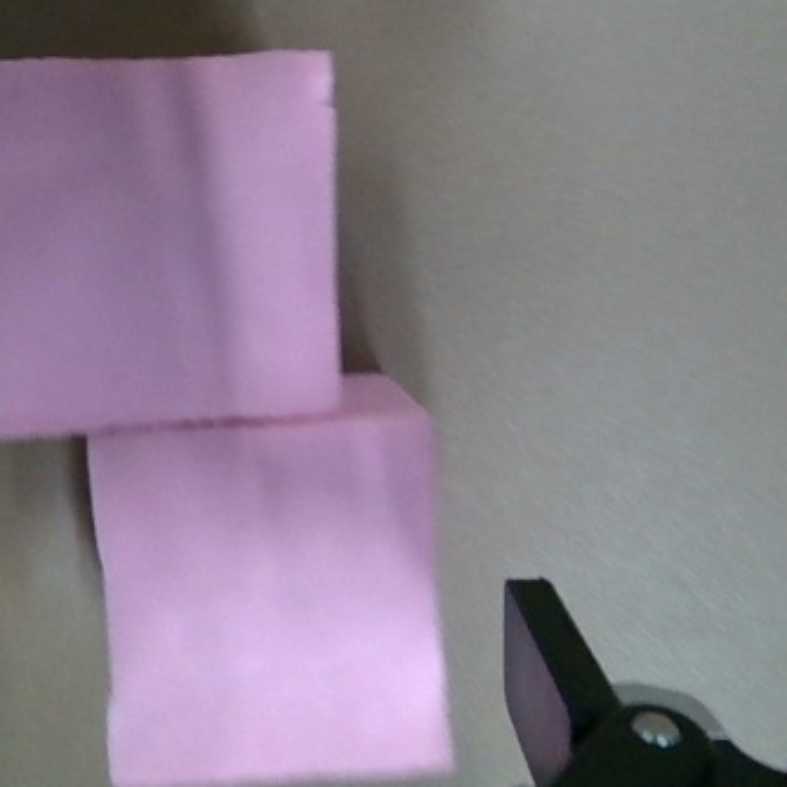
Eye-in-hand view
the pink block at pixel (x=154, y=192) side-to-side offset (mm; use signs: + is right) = -13
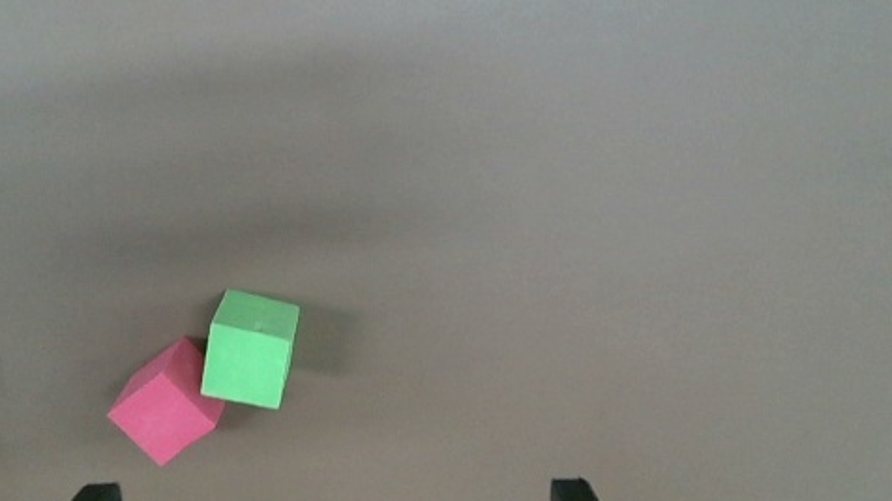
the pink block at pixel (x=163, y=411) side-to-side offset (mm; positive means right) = -153
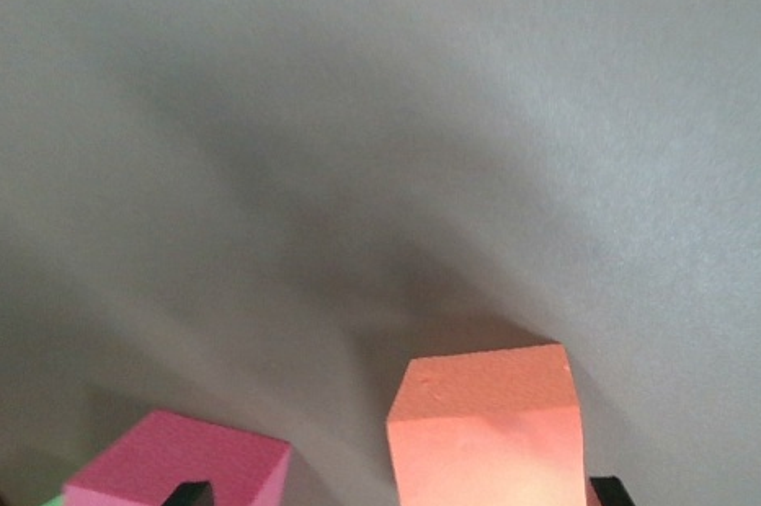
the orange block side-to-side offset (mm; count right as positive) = +23
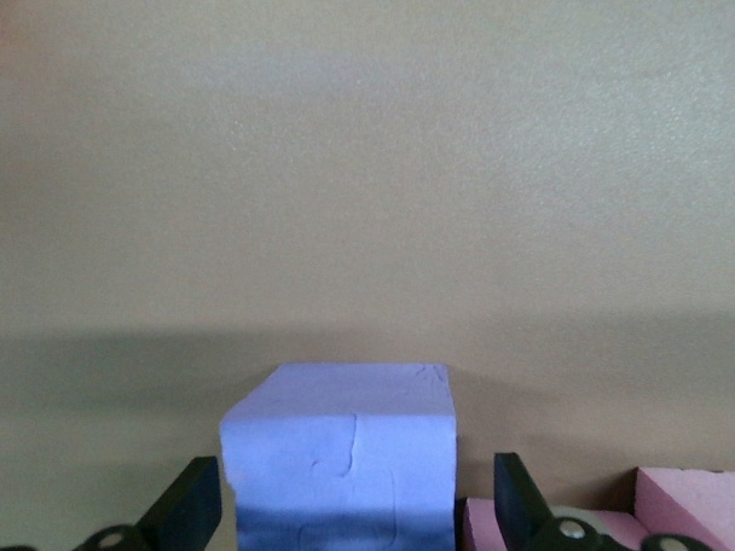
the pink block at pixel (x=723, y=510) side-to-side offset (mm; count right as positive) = +116
